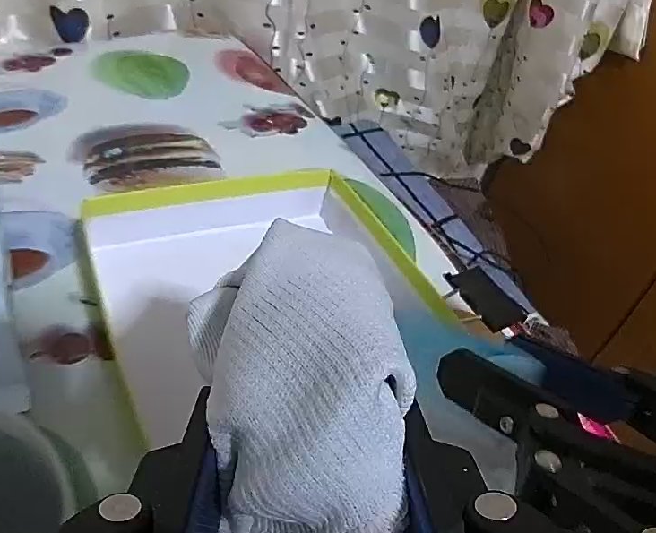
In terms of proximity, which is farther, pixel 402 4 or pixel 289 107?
pixel 402 4

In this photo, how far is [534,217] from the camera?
100.9 cm

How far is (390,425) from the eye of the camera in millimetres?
91

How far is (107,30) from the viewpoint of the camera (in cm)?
50.5

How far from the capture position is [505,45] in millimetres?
830

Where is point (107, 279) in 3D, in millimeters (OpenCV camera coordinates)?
(-112, 7, 266)

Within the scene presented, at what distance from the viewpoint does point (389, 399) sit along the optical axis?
9.4cm

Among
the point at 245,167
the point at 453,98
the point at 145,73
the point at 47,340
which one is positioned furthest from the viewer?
the point at 453,98

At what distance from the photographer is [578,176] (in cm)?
91.1

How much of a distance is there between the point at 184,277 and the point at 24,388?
0.383ft

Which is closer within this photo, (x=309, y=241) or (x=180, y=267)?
(x=309, y=241)

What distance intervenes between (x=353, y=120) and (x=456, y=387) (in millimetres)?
647

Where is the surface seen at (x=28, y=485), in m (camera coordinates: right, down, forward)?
(-0.086, 0.064, 0.134)

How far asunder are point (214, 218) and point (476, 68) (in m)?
0.670

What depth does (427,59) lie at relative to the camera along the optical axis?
74.5 cm

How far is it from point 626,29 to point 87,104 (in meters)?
0.806

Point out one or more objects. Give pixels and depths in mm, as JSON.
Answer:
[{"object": "white box", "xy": [205, 234], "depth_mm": 309}, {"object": "pale grey sock", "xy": [304, 377], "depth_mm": 93}]

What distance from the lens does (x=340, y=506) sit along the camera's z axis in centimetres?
8.3
